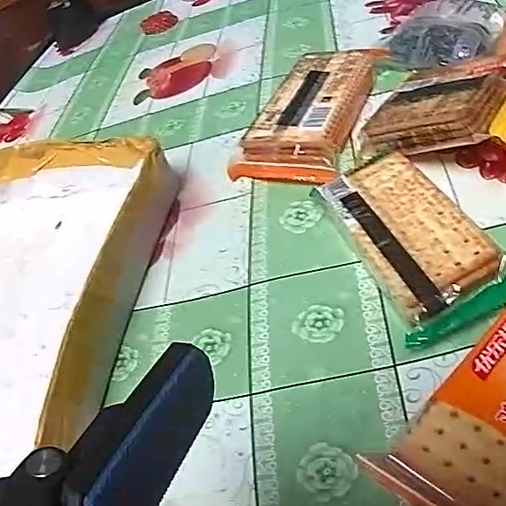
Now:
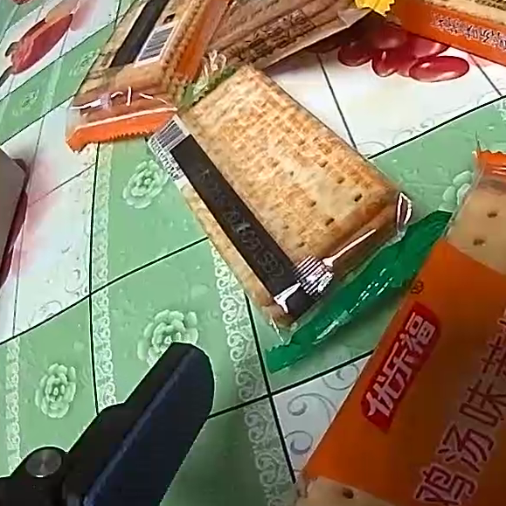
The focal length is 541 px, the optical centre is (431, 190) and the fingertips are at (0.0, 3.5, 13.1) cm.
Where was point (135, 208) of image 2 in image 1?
[292, 232]
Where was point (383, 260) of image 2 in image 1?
[487, 292]
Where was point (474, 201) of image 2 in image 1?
out of view
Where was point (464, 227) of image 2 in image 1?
out of view
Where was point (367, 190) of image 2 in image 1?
[483, 249]
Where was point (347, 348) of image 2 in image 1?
[451, 343]
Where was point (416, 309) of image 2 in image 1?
out of view
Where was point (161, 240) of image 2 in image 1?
[315, 258]
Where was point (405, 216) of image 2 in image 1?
[503, 269]
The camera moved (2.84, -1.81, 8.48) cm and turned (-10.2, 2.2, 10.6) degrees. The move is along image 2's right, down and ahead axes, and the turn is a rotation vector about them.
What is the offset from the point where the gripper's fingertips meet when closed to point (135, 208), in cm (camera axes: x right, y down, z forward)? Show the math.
Same point in image 1: (292, 232)
Lens distortion: too large to triangulate
Depth ≈ 17.4 cm
Right of the camera ≈ -10.7 cm
Down from the camera ≈ 0.7 cm
Offset = (right, down, depth) - fingertips = (-10.7, 0.7, 17.4) - (0.0, 3.5, 13.1) = (-10.7, -2.8, 4.3) cm
Between the fingers? no
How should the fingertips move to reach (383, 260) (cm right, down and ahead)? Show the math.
Same point in image 1: (487, 292)
Lens distortion: small
Corrected for the turn = (487, 292) rotated by (10.2, -2.2, -10.6) degrees = (474, 185)
Parallax in x = 474 - 383 = 91 px
Pixels from centre = 474 - 431 = 43 px
Depth = (focal length * move right - pixels from centre * move ahead) / parallax = (541 * 2.84 - 43 * 8.48) / 91 = (1536.44 - 364.64) / 91 = 1171.8 / 91 = 12.9 cm
Right of the camera = (x - centre x) * depth / focal length = (383 - 431) * 12.9 / 541 = -1.1 cm
Down from the camera = (y - centre y) * depth / focal length = (260 - 190) * 12.9 / 541 = 1.7 cm
Offset = (right, down, depth) - fingertips = (-1.1, 1.7, 12.9) - (0.0, 3.5, 13.1) = (-1.1, -1.8, -0.2) cm
Between the fingers? maybe
